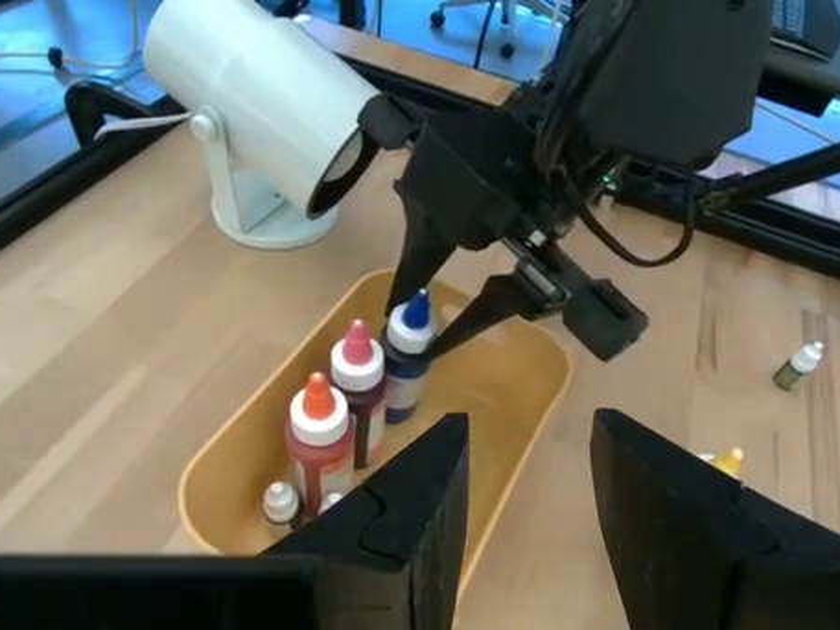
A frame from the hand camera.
TCP to the large white cylinder at (236, 61), side/vertical/depth components? Answer in a sentence. Answer: Head 172 millimeters left, 93 millimeters up and 332 millimeters forward.
What's the remaining forward stroke to the orange-capped bottle at (321, 433)? Tell me briefly. Answer: 156 millimeters ahead.
Depth reading at the orange tray at (498, 380)? Tell me briefly. Answer: 411 millimeters.
